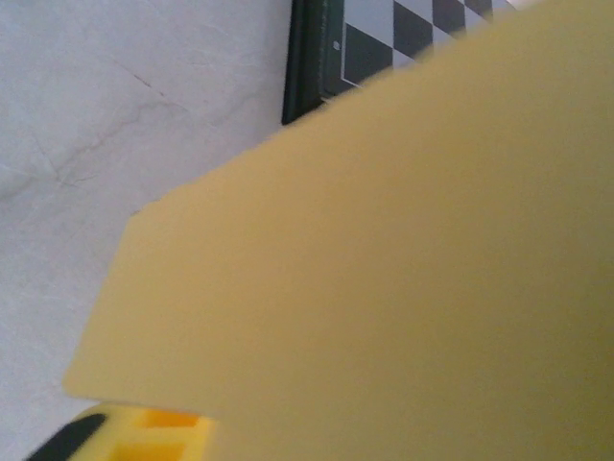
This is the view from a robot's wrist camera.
what is distance between the spot at (x=17, y=70) and the spot at (x=249, y=65)
(in centimeters) 12 cm
what is distance between the spot at (x=243, y=138) and the spot at (x=30, y=329)
(in centimeters) 14 cm
what is distance between the spot at (x=248, y=149) and the spot at (x=29, y=250)
(in centimeters) 12 cm
Work out how far the spot at (x=133, y=49) is from the camera's viewpoint. (in centimeters) 20 cm
Find which of the spot at (x=17, y=70) and the spot at (x=243, y=138) lies farther from the camera. the spot at (x=243, y=138)
Is the separation between the spot at (x=248, y=149) and the camera under 10 cm? no
